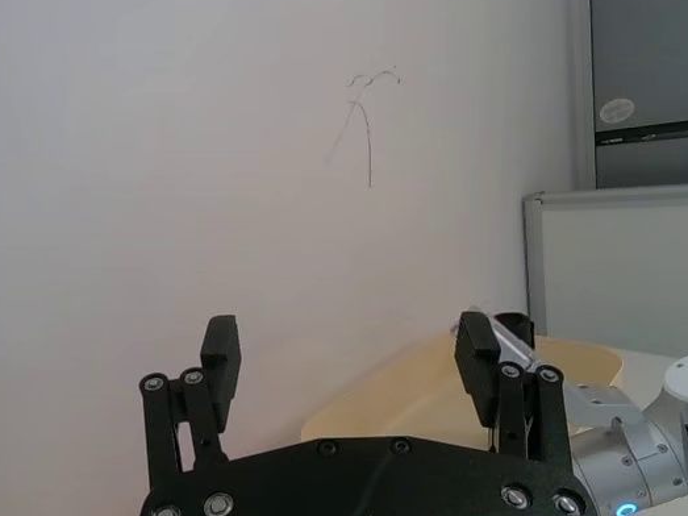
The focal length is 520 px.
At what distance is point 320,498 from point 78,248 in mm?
389

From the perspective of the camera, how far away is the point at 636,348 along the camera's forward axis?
952 millimetres

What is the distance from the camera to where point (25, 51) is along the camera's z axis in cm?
39.0

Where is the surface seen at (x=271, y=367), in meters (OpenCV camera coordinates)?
(-0.080, 0.122, 0.572)

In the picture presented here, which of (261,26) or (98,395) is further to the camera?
(261,26)

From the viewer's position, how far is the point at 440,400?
2.312 ft

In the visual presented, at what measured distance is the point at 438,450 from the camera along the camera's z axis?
109mm

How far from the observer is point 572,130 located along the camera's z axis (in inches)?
47.36

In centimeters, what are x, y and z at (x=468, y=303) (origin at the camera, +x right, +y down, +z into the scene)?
(21.4, 7.8, 88.8)

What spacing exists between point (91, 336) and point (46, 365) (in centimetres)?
4.0

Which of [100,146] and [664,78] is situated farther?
[664,78]

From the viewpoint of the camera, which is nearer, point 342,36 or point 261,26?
point 261,26

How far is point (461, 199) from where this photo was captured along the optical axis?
85.8 cm

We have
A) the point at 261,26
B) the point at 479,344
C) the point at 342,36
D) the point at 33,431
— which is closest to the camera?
the point at 479,344

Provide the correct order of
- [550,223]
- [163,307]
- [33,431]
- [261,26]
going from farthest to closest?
[550,223]
[261,26]
[163,307]
[33,431]

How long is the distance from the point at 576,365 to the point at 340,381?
0.990ft

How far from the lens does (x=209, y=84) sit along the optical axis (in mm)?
508

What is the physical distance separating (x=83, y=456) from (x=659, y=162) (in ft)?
3.916

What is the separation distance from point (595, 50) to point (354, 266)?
0.860m

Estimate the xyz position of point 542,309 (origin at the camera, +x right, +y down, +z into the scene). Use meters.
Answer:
(0.410, 0.108, 1.065)

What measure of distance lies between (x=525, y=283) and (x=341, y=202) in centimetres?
56.8

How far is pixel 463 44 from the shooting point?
85.2 cm

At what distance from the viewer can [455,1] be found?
828mm
